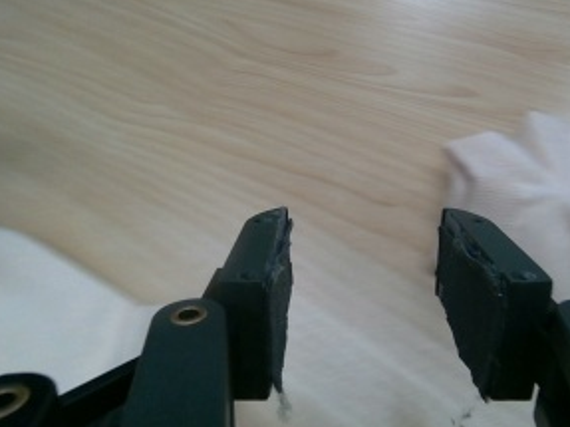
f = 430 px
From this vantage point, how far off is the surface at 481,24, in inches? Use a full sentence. The distance from the camera to the surface at 481,24 is 10.7 in.
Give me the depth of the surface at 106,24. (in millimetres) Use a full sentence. Seen from the camera, the surface at 106,24 lies at a depth of 335 mm.
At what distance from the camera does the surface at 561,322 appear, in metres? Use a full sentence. The camera sees the surface at 561,322 at a depth of 0.065 m.
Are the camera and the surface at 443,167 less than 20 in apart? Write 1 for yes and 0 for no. 1
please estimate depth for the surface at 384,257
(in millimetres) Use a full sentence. From where the picture was taken, the surface at 384,257 is about 171 mm away.
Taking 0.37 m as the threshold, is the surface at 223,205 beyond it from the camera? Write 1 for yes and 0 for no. 0
